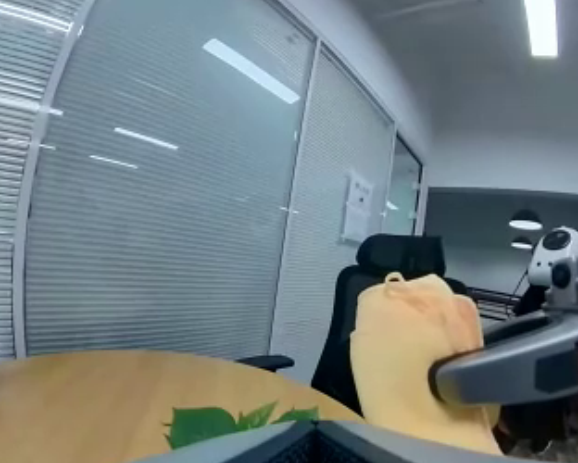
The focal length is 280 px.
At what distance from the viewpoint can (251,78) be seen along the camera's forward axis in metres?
1.297

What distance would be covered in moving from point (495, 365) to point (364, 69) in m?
2.395

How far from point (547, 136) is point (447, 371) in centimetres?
372.5

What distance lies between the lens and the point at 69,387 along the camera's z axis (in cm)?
47.9

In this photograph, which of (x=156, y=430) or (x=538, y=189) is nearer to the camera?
(x=156, y=430)

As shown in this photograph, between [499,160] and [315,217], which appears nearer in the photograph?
[315,217]

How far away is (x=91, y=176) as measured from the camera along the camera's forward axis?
0.844 meters

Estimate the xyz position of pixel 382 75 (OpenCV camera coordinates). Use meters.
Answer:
(0.770, -1.377, 2.251)

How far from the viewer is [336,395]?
0.932 m

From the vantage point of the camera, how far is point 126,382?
562mm

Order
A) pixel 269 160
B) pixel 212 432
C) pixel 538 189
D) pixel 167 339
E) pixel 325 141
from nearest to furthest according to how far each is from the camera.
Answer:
pixel 212 432
pixel 167 339
pixel 269 160
pixel 325 141
pixel 538 189

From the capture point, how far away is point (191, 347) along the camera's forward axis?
1101 mm

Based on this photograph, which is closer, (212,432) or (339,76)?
(212,432)

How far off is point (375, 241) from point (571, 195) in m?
2.803

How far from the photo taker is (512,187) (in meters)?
2.547

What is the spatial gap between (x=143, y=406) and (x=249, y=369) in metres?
0.338

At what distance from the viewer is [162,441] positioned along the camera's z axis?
379 millimetres

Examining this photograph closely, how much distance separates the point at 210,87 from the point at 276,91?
0.394m

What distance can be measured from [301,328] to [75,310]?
1191 mm

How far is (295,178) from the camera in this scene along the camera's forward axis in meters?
1.543

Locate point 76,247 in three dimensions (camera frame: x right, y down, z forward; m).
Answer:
(-0.690, 0.027, 0.810)

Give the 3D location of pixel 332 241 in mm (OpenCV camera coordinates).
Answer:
(284, 63, 1819)

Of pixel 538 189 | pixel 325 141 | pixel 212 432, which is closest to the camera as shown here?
pixel 212 432
